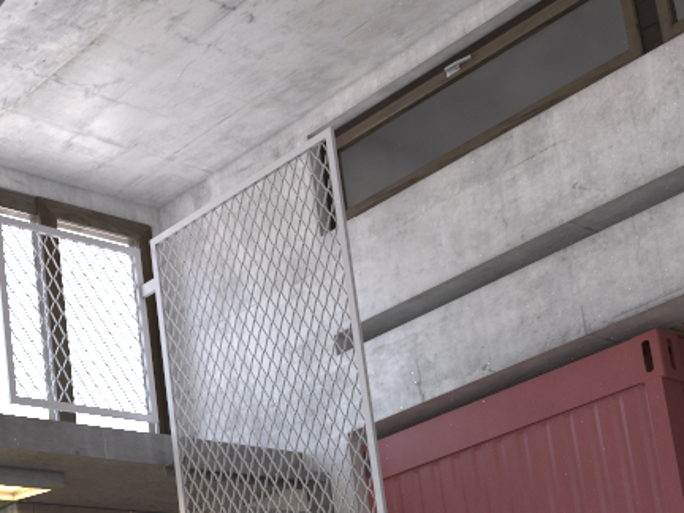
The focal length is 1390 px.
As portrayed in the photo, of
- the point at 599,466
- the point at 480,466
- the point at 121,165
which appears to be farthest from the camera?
the point at 121,165

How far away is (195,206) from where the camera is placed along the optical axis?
874 cm

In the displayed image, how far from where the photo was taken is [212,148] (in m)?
8.38

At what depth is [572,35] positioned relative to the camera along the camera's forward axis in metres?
6.98

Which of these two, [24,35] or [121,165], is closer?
[24,35]

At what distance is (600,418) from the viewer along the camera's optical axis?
6402mm

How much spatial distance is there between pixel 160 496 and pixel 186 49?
7.56 feet

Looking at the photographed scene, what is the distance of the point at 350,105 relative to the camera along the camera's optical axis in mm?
7890

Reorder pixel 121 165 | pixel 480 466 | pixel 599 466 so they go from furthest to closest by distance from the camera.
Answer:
1. pixel 121 165
2. pixel 480 466
3. pixel 599 466

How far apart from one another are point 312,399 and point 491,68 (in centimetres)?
196

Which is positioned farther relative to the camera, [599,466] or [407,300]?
[407,300]

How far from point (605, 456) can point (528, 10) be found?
228 centimetres

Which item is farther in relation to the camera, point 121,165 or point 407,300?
point 121,165

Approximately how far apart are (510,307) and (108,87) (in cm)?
247

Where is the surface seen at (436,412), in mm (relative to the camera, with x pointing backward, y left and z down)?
(-7267, -492, 805)

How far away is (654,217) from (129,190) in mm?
3630

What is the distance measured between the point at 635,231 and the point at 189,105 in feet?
9.00

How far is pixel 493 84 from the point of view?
7.29 m

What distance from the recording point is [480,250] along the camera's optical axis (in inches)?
275

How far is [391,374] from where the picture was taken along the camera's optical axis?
23.9 feet

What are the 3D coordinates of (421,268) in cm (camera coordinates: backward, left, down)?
(-726, -41, 7)

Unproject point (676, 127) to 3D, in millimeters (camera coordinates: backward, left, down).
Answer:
(-6302, -1473, -554)

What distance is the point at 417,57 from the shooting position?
758cm
